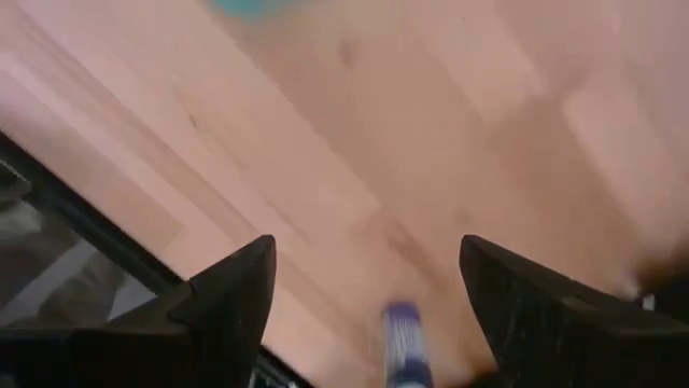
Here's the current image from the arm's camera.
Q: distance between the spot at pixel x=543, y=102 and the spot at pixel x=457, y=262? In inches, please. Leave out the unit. 5.5
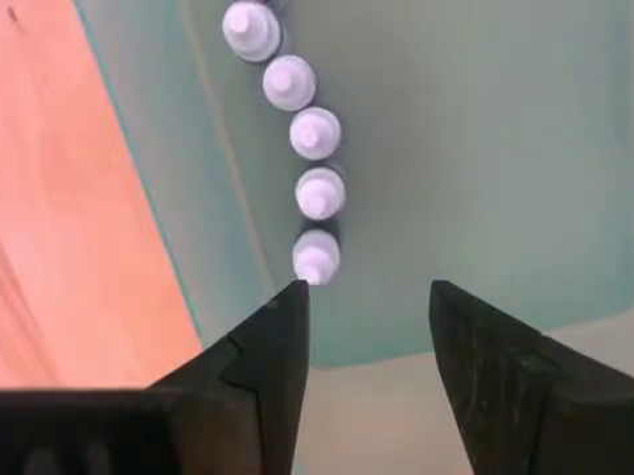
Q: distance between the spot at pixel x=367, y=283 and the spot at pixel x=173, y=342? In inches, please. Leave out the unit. 4.0
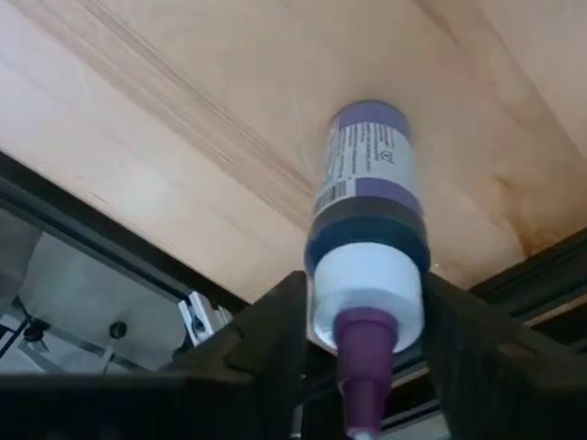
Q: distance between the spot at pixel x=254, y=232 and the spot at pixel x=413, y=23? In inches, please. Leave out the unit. 4.8
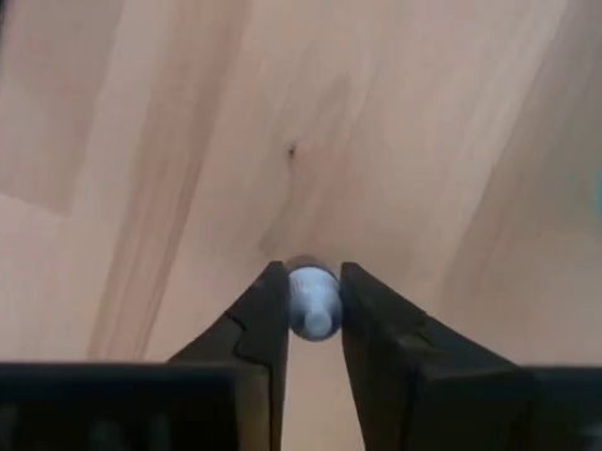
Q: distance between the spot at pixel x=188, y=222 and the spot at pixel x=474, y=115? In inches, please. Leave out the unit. 4.1
